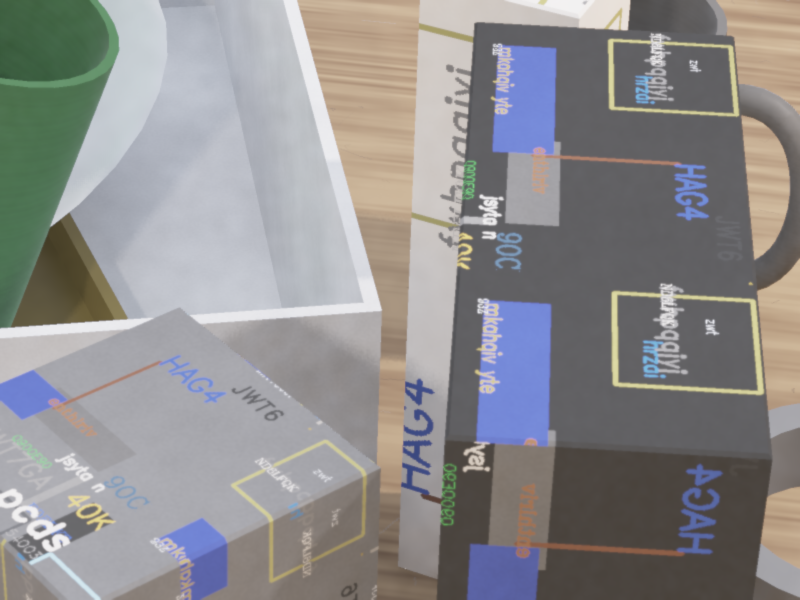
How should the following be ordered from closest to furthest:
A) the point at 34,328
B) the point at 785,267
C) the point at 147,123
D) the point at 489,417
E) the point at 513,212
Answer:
the point at 489,417 < the point at 513,212 < the point at 34,328 < the point at 785,267 < the point at 147,123

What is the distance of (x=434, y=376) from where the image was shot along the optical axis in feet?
2.44

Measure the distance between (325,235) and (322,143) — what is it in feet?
0.09

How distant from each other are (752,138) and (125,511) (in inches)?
21.25

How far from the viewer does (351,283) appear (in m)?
0.71

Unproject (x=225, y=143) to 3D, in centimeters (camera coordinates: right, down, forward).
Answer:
(-6.4, -5.7, 97.4)

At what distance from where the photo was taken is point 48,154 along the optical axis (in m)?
0.74

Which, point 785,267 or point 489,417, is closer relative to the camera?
point 489,417

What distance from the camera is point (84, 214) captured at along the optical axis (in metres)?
0.93

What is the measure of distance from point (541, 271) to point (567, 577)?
6.6 centimetres

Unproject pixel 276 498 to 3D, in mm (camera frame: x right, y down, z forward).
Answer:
(-23, 37, 500)

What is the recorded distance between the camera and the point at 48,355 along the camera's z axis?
0.68 m

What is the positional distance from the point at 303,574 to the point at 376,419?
202 mm

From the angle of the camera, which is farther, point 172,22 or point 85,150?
point 172,22

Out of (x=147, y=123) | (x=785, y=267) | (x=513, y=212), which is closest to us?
(x=513, y=212)

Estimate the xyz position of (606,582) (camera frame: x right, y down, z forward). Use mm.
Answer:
(40, 55, 518)

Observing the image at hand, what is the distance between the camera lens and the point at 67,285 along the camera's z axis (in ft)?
2.93

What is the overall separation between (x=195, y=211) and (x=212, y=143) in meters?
0.04

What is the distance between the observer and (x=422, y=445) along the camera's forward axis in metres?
0.76

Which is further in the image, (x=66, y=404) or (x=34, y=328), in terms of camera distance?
(x=34, y=328)

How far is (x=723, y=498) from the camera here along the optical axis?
504 millimetres

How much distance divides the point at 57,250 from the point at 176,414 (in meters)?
0.40

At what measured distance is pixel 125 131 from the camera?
86.4 centimetres
